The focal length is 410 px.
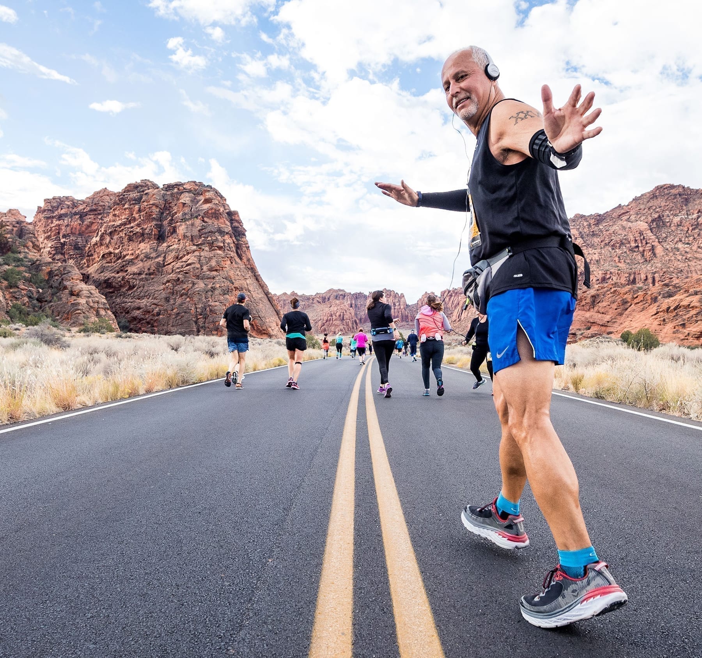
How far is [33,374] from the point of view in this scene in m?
7.83

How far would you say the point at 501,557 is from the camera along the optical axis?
2.14 metres

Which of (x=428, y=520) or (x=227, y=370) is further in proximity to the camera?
(x=227, y=370)

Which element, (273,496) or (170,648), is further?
(273,496)

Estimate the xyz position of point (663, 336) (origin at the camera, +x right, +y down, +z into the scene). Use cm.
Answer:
(3244, 81, 4209)

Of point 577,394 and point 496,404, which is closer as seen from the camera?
point 496,404

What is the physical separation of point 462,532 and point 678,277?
71.1 meters

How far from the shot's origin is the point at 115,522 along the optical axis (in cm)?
255

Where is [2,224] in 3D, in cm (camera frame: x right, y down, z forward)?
(-3993, -1202, 4653)

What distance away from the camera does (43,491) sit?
10.2 feet

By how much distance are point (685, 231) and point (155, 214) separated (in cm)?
8813

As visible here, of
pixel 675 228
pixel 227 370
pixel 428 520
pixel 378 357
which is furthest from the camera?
pixel 675 228

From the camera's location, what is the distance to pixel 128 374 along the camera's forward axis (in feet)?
31.7

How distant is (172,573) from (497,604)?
4.87 ft

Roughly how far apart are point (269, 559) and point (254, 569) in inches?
4.4

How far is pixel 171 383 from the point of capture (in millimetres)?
10766

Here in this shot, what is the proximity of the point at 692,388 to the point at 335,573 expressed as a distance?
336 inches

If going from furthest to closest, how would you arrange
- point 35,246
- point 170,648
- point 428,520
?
point 35,246 → point 428,520 → point 170,648

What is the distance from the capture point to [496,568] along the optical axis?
2.02 metres

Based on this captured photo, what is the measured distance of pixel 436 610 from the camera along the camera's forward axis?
5.36 ft

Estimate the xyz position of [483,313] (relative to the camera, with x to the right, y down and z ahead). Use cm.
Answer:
(74, -9, 226)

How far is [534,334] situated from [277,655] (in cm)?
154

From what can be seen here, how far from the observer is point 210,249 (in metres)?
59.2
